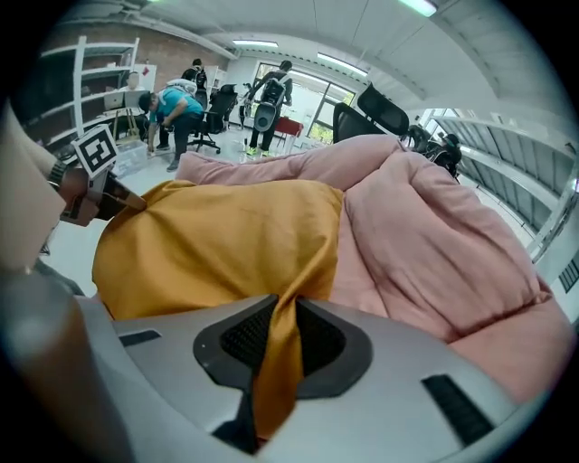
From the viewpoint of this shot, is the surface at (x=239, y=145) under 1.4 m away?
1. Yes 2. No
2. No
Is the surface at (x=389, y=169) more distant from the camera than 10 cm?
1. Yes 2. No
1. Yes
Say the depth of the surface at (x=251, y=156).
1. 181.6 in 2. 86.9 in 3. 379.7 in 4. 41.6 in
2. 86.9 in
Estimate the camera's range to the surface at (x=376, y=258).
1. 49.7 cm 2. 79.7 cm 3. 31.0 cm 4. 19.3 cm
4. 19.3 cm
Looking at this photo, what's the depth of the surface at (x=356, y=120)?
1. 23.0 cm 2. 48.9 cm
2. 48.9 cm
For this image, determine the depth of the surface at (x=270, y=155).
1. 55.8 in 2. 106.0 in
2. 106.0 in
